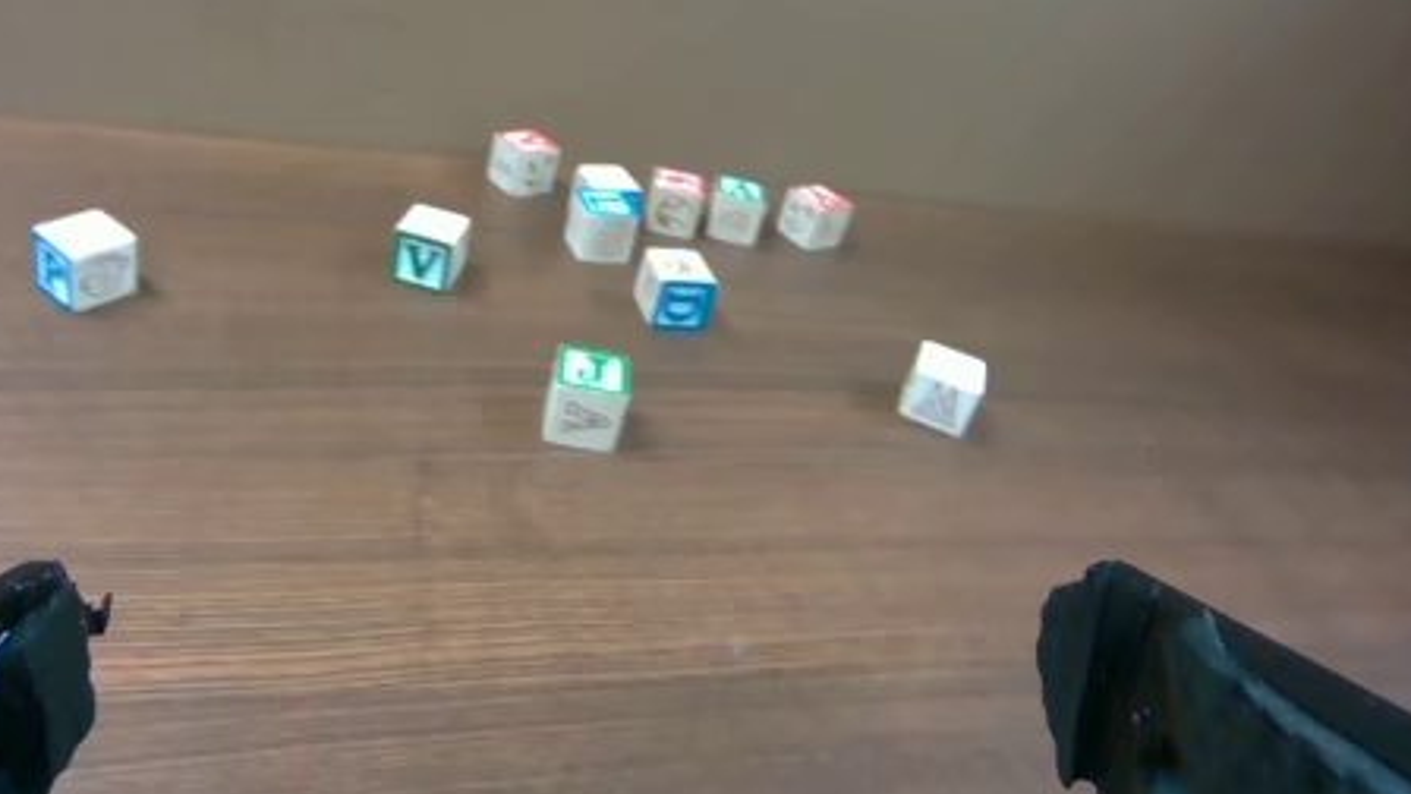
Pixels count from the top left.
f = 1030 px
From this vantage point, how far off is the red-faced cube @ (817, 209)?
About 619 mm.
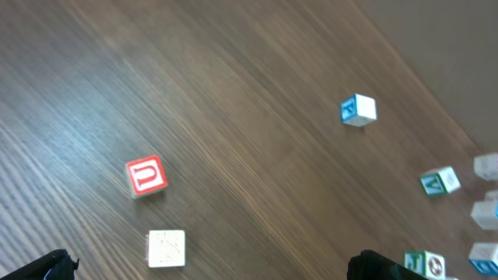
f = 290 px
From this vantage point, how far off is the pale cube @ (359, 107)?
About 367 mm.
